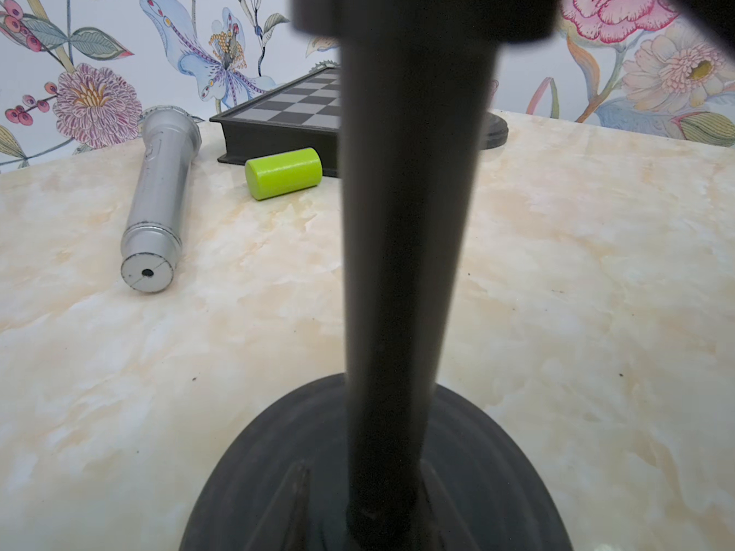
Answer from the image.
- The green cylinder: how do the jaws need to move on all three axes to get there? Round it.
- Head 6 cm to the left, 2 cm up and 24 cm forward.
